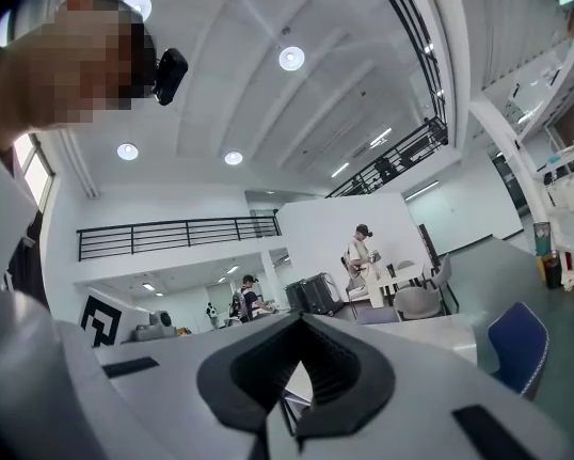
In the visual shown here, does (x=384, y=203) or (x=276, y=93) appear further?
(x=276, y=93)

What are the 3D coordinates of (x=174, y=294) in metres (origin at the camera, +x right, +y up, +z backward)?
(-5.699, -3.108, -6.999)

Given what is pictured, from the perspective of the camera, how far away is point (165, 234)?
13.275 ft

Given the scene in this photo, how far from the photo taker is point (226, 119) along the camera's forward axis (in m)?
4.314

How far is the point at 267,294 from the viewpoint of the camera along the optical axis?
8604 millimetres

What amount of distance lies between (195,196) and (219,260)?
7.386 feet

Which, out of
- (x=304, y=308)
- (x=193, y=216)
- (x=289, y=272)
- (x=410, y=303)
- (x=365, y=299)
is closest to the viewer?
(x=410, y=303)

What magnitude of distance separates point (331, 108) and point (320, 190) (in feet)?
13.457

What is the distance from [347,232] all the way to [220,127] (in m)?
4.996

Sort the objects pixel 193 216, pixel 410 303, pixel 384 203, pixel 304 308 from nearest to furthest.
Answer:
pixel 410 303, pixel 384 203, pixel 304 308, pixel 193 216

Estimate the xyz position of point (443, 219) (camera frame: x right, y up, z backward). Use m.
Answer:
(4.802, 0.392, -3.674)

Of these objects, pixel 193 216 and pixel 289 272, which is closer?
pixel 193 216

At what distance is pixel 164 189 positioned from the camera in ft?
14.880

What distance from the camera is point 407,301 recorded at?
3.783 feet

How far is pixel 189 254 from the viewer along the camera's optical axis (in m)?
4.014

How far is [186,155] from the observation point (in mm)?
5062

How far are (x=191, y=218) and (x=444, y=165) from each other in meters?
7.162

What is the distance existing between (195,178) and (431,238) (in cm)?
811.9

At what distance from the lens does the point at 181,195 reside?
4759 millimetres

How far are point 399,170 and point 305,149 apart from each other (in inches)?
154.30

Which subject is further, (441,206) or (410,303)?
(441,206)

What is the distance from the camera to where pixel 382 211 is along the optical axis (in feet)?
9.785

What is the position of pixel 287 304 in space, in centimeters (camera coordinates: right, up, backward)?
(-1.5, -241.1, -491.5)
